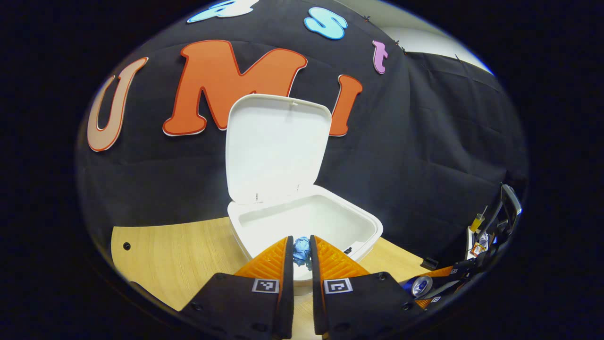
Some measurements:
<question>Calculate the distance from the point at <227, 86> to the point at <321, 114>. Answer in cm.</question>
<answer>They're about 26.9 cm apart.</answer>
<question>How far away does the point at <227, 86> sit from the point where this was shot (cm)?</question>
<answer>Estimated at 30.1 cm.</answer>
<question>What depth would a depth sensor at the camera report for the point at <247, 74> (cm)?</question>
<answer>Its depth is about 30.6 cm.</answer>
<question>Which is farther from the spot the photo was taken from, the point at <179, 212> or the point at <321, 114>?</question>
<answer>The point at <179, 212> is further away.</answer>
